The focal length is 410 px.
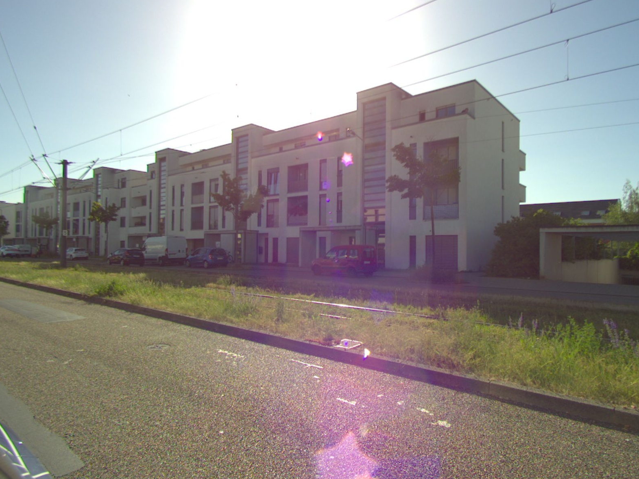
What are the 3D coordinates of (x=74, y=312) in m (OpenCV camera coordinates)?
(-5.38, 1.56, 9.07)

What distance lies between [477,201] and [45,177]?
95.0ft

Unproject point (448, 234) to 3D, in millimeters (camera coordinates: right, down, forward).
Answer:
(8371, -289, 25976)

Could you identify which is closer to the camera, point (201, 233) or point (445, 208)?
point (445, 208)

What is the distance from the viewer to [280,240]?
36.3 meters

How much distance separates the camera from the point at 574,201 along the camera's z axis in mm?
66556

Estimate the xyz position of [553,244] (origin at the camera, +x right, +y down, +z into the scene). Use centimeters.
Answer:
(1214, 22, 2073)

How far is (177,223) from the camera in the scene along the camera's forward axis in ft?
157

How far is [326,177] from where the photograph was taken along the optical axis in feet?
108

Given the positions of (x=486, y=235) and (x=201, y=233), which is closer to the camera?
(x=486, y=235)

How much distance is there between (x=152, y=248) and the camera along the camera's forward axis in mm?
35440

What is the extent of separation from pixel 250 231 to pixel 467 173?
21.3 meters

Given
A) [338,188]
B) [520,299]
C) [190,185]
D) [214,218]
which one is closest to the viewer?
[520,299]

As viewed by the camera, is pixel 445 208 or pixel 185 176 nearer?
pixel 445 208

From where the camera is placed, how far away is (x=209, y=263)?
99.0 feet

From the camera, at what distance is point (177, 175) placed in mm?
47994

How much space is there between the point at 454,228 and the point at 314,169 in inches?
517

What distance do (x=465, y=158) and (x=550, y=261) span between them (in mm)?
8289

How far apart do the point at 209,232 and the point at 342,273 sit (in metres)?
25.2

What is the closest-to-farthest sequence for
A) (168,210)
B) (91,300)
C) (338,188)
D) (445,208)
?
(91,300) → (445,208) → (338,188) → (168,210)

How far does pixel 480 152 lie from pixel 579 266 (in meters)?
9.31

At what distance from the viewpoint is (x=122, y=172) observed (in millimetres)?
63704

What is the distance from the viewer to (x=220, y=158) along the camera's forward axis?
45.3 metres
